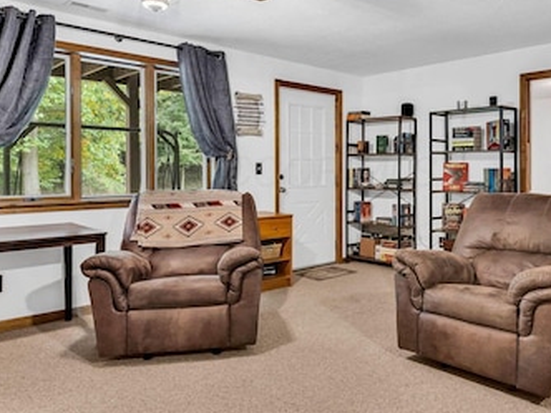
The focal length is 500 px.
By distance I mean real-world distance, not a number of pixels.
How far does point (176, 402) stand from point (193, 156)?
2.67 m

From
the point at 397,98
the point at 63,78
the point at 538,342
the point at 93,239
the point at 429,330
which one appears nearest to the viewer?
the point at 538,342

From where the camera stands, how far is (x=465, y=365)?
2.63 m

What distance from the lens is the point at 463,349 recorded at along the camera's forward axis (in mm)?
2631

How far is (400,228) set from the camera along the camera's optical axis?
5.72 meters

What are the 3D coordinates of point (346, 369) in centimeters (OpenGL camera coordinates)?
(41, -91, -290)

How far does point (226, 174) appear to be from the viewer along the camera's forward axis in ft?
15.6

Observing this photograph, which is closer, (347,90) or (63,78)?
(63,78)

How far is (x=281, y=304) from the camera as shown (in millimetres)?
4306

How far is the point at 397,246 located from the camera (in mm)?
5703

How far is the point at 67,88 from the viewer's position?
407cm

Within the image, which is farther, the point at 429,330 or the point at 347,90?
the point at 347,90

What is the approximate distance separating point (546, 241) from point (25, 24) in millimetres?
3794

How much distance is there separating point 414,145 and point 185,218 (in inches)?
120

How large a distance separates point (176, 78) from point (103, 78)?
64 centimetres

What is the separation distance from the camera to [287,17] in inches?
151

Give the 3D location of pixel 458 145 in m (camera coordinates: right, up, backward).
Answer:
(1.92, 0.64, -5.03)

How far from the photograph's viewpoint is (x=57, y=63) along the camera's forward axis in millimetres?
4074

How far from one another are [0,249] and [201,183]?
6.79ft

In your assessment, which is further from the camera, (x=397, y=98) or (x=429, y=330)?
(x=397, y=98)

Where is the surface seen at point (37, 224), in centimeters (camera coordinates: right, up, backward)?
(-172, -12, -392)

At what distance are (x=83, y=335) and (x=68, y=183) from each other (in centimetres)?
120

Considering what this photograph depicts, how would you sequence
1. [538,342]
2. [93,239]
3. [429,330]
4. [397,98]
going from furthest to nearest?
[397,98]
[93,239]
[429,330]
[538,342]
